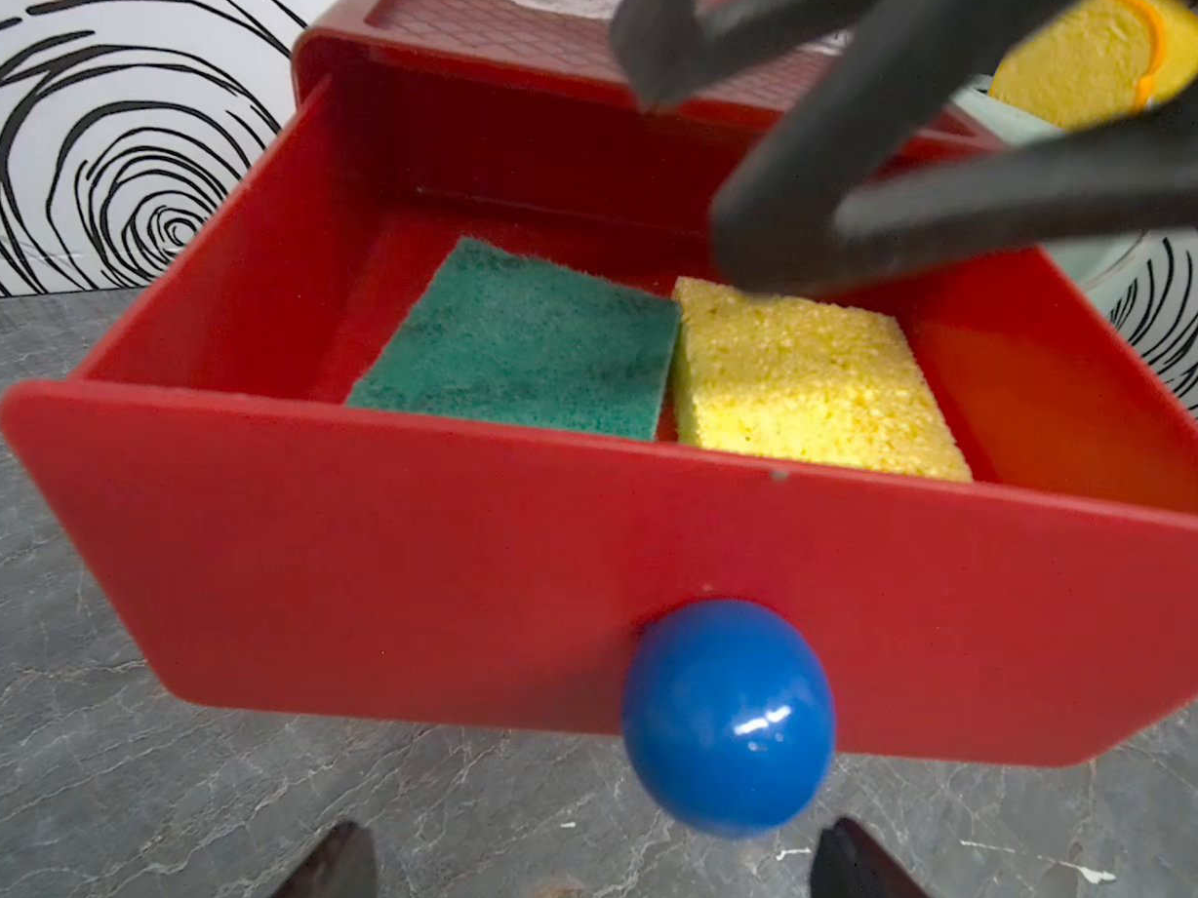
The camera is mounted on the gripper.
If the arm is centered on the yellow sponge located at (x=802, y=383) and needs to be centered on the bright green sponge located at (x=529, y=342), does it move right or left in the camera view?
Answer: Left.
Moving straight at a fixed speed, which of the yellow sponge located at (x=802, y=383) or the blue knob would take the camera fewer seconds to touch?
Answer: The blue knob.
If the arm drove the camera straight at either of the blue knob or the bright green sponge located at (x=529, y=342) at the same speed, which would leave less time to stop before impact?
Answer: The blue knob.
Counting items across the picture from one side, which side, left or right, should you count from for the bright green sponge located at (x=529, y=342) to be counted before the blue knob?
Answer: Left.
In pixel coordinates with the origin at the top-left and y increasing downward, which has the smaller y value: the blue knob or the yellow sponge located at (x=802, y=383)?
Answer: The yellow sponge.
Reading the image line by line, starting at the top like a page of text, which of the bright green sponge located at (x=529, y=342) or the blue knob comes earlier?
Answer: The bright green sponge.
